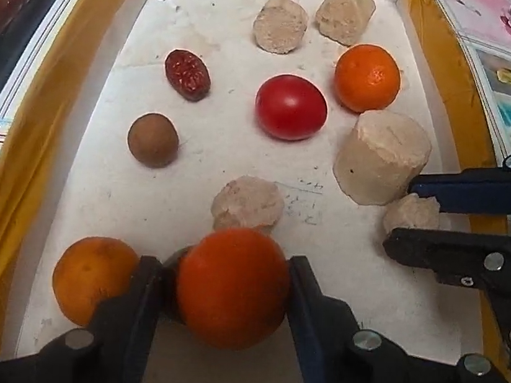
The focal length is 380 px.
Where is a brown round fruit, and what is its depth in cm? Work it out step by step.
Pixel: (152, 142)
Edges: (140, 116), (166, 166)
Size in the image = √((166 - 140)² + (166 - 116)²) = 56 px
Real size ≈ 2.4 cm
Distance from the camera = focal length × real size / size in the image = 380 × 2.4 / 56 = 16.3 cm
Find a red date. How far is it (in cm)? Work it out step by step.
Pixel: (186, 75)
Edges: (172, 87), (202, 62)
Size in the image = √((202 - 172)² + (87 - 62)²) = 39 px
Real size ≈ 1.9 cm
Distance from the camera = focal length × real size / size in the image = 380 × 1.9 / 39 = 18.5 cm
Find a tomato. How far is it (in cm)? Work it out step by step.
Pixel: (291, 106)
Edges: (291, 74), (291, 141)
Size in the image = 141 - 74 = 67 px
Real size ≈ 3.0 cm
Distance from the camera = focal length × real size / size in the image = 380 × 3.0 / 67 = 17.0 cm
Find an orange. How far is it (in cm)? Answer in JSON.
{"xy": [232, 287], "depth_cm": 9.8}
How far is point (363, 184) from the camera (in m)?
0.154
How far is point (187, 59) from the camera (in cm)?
18.0
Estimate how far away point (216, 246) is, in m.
0.105
